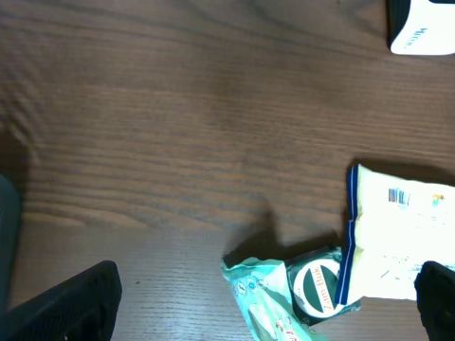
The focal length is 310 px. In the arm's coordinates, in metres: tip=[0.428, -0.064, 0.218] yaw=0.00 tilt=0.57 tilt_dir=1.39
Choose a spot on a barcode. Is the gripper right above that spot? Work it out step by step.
Barcode: at (397, 197)
Spot straight below the gripper: (239, 227)
Gap right in the image: about 0.139 m
Gap up in the image: about 0.031 m
Image right, in the arm's axes = (cos(yaw), sin(yaw)) = (cos(0.00), sin(0.00)) = (1.000, 0.000)
Image up, in the arm's axes = (-sin(yaw), cos(yaw)) = (0.000, 1.000)
Move = gap right * image right + gap up * image up = 0.139 * (1.000, 0.000) + 0.031 * (0.000, 1.000) = (0.139, 0.031) m
New position = tip + move = (0.428, -0.064) + (0.139, 0.031) = (0.567, -0.033) m
Length of the move = sqrt(0.139^2 + 0.031^2) = 0.142 m
Lined up (within 0.02 m)? 0.142 >= 0.02, so no
